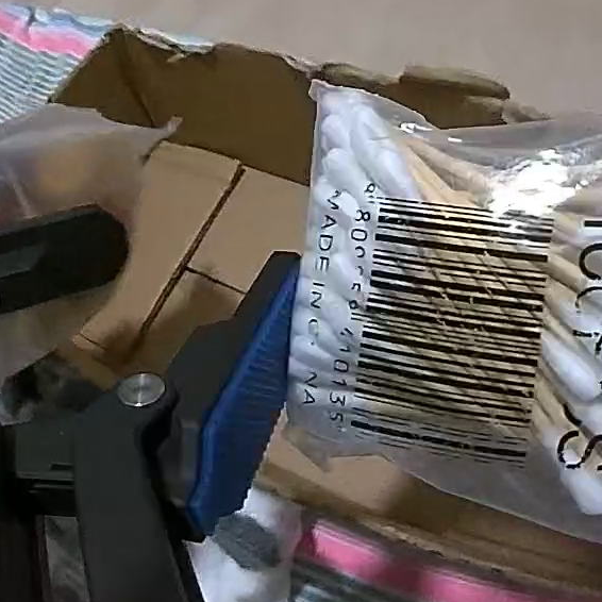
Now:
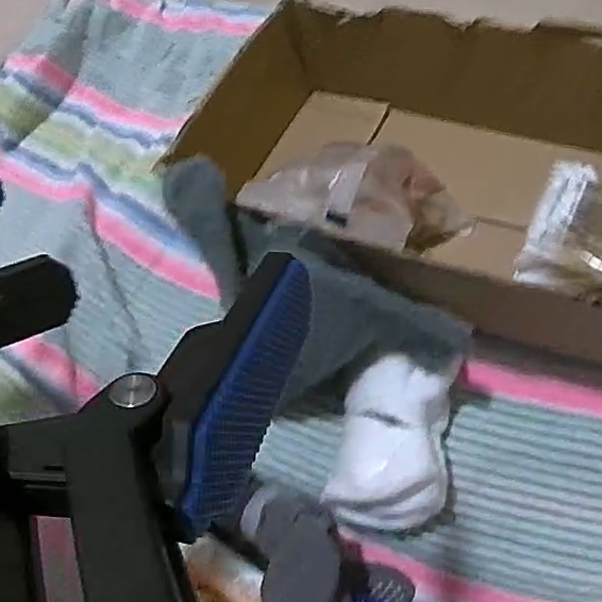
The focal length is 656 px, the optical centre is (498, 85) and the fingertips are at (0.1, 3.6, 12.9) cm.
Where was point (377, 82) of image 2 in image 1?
[223, 133]
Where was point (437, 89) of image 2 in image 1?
[293, 146]
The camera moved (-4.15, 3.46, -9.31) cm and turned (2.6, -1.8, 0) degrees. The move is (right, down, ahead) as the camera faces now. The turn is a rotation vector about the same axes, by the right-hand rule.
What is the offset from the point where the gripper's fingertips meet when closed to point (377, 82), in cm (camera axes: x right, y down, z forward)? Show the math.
Match in image 1: (223, 133)
Lens distortion: too large to triangulate
Estimated depth ≈ 35.6 cm
Right of the camera = (x − centre x) × depth / focal length = (377 − 498) × 35.6 / 656 = -6.6 cm
Down from the camera = (y − centre y) × depth / focal length = (82 − 85) × 35.6 / 656 = -0.2 cm
From the fingertips = (right, down, depth) − fingertips = (-6.6, -0.2, 35.6) − (0.1, 3.6, 12.9) = (-6.7, -3.8, 22.7) cm
Between the fingers? no
